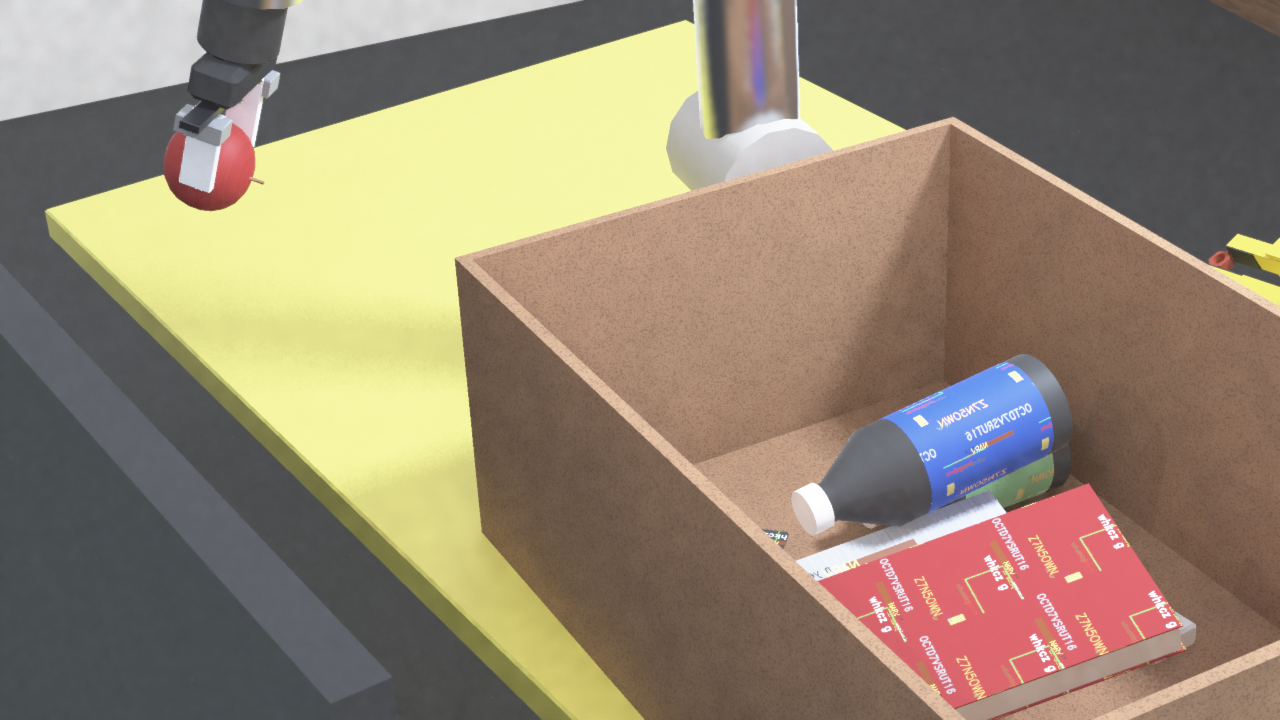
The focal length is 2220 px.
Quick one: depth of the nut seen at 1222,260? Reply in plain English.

5.4 feet, roughly.

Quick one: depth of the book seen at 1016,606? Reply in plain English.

4.2 feet, roughly.

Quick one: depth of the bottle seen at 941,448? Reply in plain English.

4.5 feet, roughly.

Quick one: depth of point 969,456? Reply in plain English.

4.6 feet, roughly.

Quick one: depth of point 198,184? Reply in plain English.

4.8 feet, roughly.

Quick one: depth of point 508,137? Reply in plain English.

7.1 feet, roughly.

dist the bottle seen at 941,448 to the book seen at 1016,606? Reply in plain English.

I get 0.5 feet.

